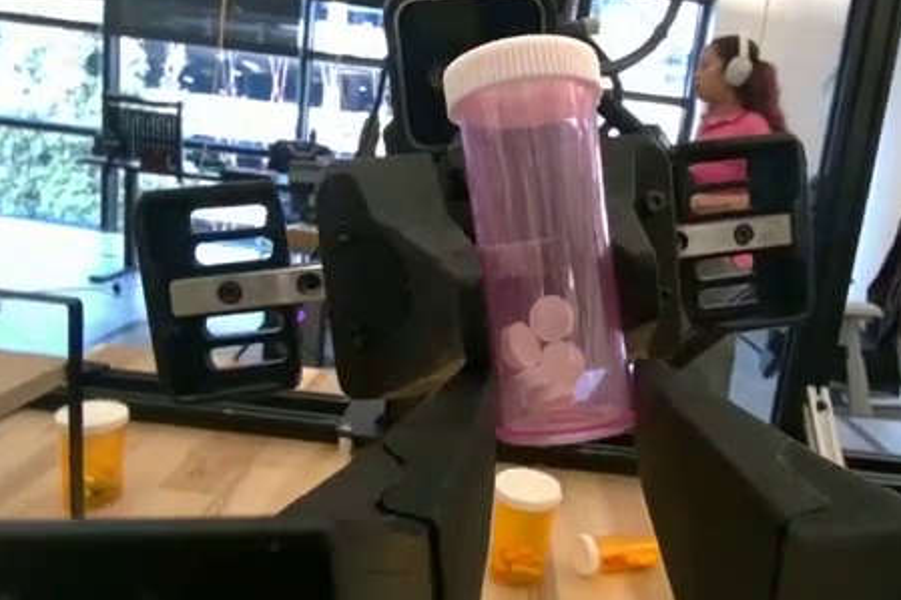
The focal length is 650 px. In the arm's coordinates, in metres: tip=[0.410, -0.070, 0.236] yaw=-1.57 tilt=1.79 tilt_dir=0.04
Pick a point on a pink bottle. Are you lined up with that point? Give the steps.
Pink bottle: pixel (546, 253)
Where the gripper would land if lowered vertically: (562, 390)
Offset right in the image ~ -0.006 m
Offset up in the image ~ -0.007 m, ignoring height (the point only appears above the landing spot because of the viewpoint)
Image right, in the arm's axes = (cos(yaw), sin(yaw)) = (cos(-1.57), sin(-1.57)) = (0.001, -1.000)
Image up, in the arm's axes = (-sin(yaw), cos(yaw)) = (1.000, 0.001)
Move = offset right * image right + offset up * image up = -0.006 * (0.001, -1.000) + (-0.007) * (1.000, 0.001) = (-0.007, 0.006) m
Goal = tip + move = (0.410, -0.070) + (-0.007, 0.006) = (0.403, -0.064) m
Distance to move = sqrt((-0.007)**2 + 0.006**2) = 0.009 m
Lined up (within 0.02 m)? 0.009 < 0.02, so yes
